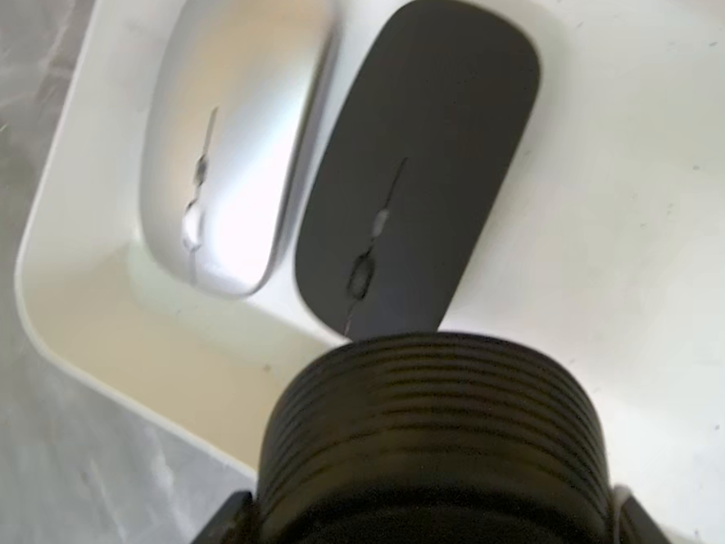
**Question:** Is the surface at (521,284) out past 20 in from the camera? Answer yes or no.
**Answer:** no

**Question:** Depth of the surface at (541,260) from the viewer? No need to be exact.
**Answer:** 7 in

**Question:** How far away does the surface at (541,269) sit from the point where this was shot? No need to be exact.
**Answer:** 7 in

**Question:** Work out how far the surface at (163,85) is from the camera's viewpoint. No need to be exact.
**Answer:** 8 in

